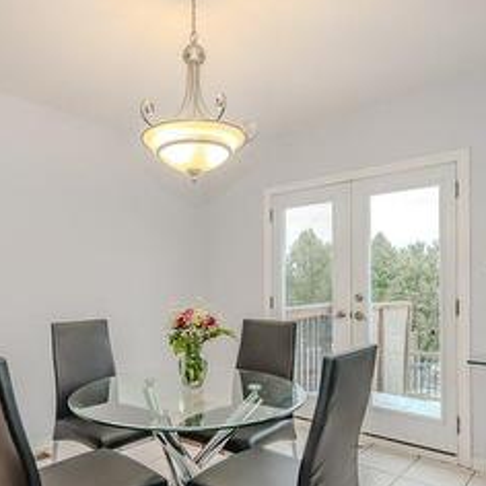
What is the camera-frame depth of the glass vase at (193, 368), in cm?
225.2
